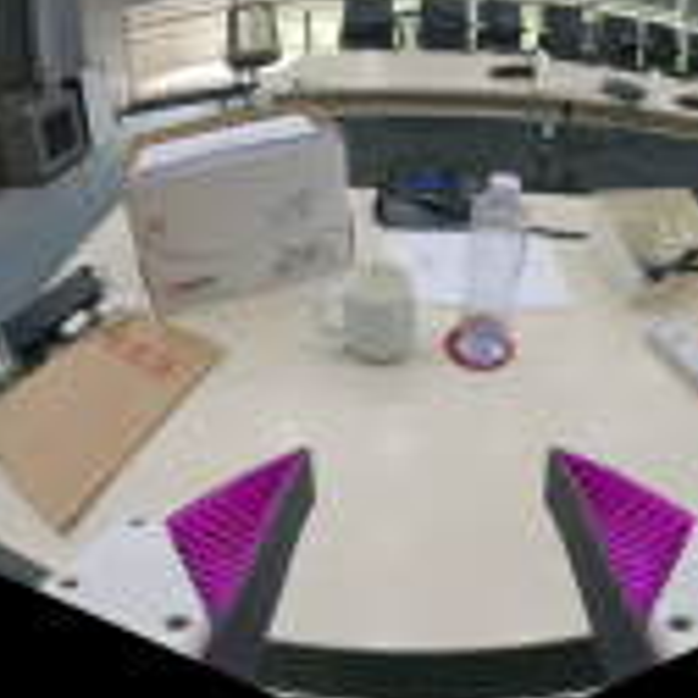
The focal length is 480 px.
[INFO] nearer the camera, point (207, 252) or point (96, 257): point (207, 252)
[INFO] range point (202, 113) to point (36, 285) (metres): 2.73
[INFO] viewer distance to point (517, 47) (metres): 4.14
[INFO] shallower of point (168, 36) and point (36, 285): point (36, 285)
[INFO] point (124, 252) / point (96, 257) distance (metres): 0.06
